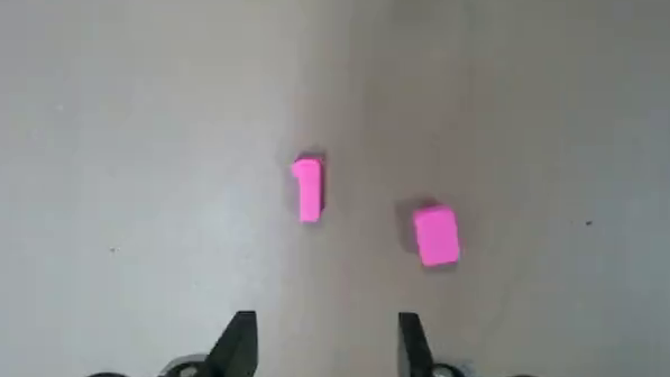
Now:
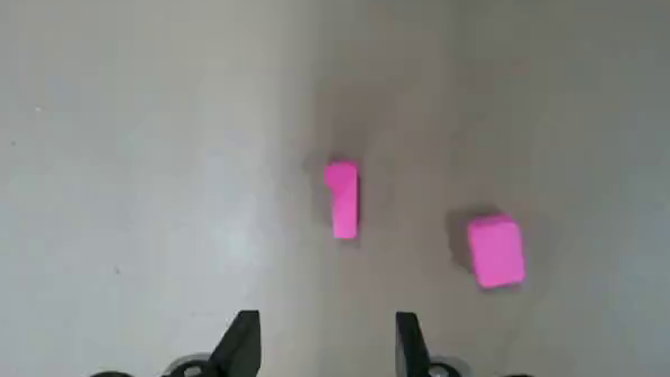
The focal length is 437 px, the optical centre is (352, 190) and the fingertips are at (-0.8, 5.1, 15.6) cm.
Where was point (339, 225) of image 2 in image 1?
[304, 211]
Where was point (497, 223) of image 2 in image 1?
[438, 212]
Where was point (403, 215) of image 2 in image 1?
[359, 204]
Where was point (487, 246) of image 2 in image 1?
[429, 231]
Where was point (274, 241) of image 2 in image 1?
[249, 226]
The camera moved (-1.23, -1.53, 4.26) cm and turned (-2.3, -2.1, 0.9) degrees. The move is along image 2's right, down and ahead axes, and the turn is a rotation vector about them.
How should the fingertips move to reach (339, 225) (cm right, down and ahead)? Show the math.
Same point in image 1: (304, 211)
Lens distortion: small
Without the rotation = (304, 211) rotated by (2.3, 2.1, -0.9) degrees = (320, 194)
Parallax in y = 194 - 225 = -31 px
Pixels from centre = 194 - 190 = 4 px
Depth = (focal length · move down - pixels from centre · move ahead) / parallax = (437 · (-1.53) - 4 · 4.26) / (-31) = (-668.61 - 17.04) / (-31) = -685.65 / (-31) = 22.1 cm
Right of the camera = (x - centre x) · depth / focal length = (339 - 352) · 22.1 / 437 = -0.7 cm
Down from the camera = (y - centre y) · depth / focal length = (225 - 190) · 22.1 / 437 = 1.8 cm
Offset = (right, down, depth) - fingertips = (-0.7, 1.8, 22.1) - (-0.8, 5.1, 15.6) = (0.1, -3.3, 6.5) cm
Between the fingers? no
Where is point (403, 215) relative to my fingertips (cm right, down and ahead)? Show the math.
Same point in image 1: (359, 204)
Lens distortion: small
Without the rotation = (359, 204) rotated by (2.3, 2.1, -0.9) degrees = (375, 186)
Parallax in y = 186 - 215 = -29 px
Pixels from centre = 186 - 190 = -4 px
Depth = (focal length · move down - pixels from centre · move ahead) / parallax = (437 · (-1.53) - (-4) · 4.26) / (-29) = (-668.61 - (-17.04)) / (-29) = -651.57 / (-29) = 22.5 cm
Right of the camera = (x - centre x) · depth / focal length = (403 - 352) · 22.5 / 437 = 2.6 cm
Down from the camera = (y - centre y) · depth / focal length = (215 - 190) · 22.5 / 437 = 1.3 cm
Offset = (right, down, depth) - fingertips = (2.6, 1.3, 22.5) - (-0.8, 5.1, 15.6) = (3.4, -3.8, 6.9) cm
Between the fingers? no
